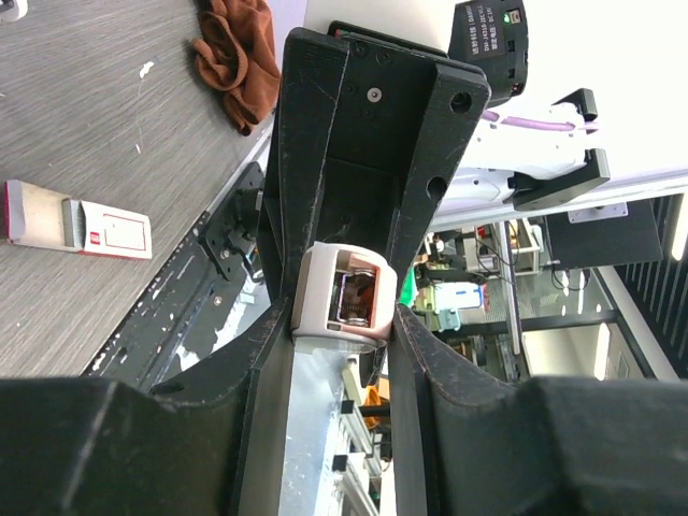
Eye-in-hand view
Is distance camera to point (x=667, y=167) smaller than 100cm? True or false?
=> true
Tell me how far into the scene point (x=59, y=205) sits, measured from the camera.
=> 29.7cm
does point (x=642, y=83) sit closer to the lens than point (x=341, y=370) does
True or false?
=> true
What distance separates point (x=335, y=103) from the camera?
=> 15.4cm
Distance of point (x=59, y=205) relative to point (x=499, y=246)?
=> 91.6cm
